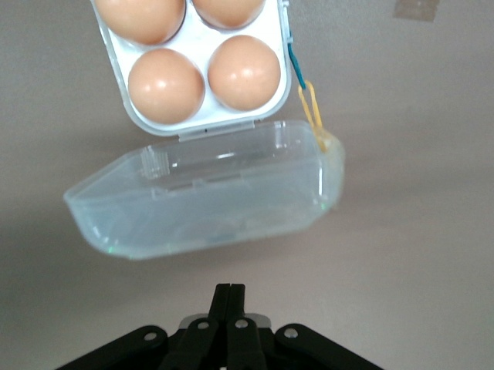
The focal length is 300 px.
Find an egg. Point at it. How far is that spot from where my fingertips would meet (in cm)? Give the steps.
Where the fingertips would meet: pixel (230, 301), depth ≈ 16.4 cm
Egg: pixel (165, 81), depth ≈ 15.7 cm
Ahead = object depth - fingertip depth = 15.7 - 16.4 = -0.7 cm
Right of the fingertips ≈ -3.4 cm
Down from the fingertips ≈ -11.9 cm
Total distance = sqrt(ahead^2 + right^2 + down^2) = sqrt((-0.7)^2 + (-3.4)^2 + (-11.9)^2) = 12.4 cm
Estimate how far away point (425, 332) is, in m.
0.31
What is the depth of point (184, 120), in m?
0.17
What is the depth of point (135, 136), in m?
0.22
